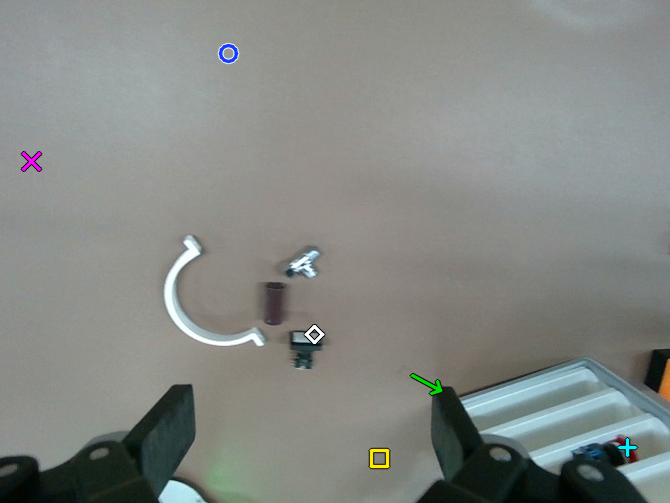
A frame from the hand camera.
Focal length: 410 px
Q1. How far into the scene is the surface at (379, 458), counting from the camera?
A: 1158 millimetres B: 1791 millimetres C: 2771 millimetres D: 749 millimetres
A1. D

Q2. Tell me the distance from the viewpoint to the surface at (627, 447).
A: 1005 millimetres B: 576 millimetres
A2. B

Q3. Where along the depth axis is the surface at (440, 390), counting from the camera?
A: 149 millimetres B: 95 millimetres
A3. A

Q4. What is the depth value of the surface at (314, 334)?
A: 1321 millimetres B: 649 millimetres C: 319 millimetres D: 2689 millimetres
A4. B

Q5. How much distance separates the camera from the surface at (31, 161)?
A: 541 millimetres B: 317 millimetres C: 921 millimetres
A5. A

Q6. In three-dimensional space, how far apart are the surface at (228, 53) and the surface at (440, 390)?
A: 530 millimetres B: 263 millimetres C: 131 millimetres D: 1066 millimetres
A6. A

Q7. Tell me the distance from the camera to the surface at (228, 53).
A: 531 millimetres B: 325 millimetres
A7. A

